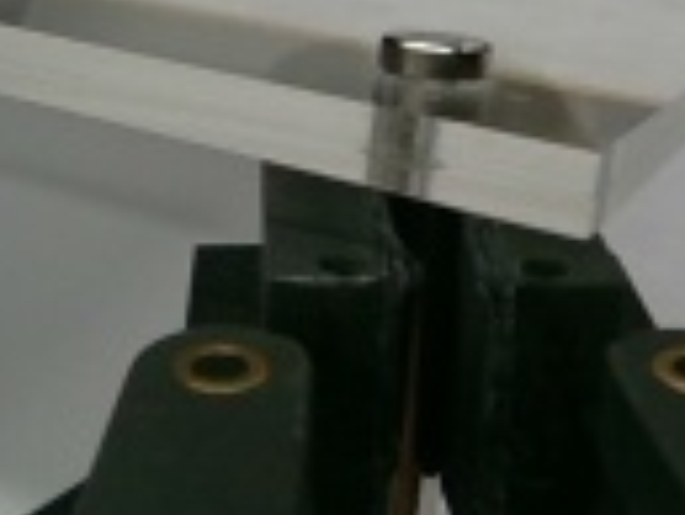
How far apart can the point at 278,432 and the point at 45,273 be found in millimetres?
202

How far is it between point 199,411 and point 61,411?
0.562 feet

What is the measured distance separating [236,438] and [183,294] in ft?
0.607

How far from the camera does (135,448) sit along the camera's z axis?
65 millimetres

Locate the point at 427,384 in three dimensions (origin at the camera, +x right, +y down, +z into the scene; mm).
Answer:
(6, 9, 90)

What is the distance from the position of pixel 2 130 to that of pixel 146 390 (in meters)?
0.245

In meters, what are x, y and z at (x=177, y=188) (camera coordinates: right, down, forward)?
(-0.039, -0.017, 0.273)

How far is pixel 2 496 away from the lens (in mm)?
220

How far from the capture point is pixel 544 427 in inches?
3.19

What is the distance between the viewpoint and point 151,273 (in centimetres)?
25.5

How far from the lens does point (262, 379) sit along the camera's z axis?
72 mm

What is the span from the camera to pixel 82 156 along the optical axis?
28.6 cm

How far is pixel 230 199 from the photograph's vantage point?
0.885ft

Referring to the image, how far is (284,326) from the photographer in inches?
3.19

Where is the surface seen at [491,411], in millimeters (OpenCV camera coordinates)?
(10, 10, 81)

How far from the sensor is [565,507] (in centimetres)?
8.3
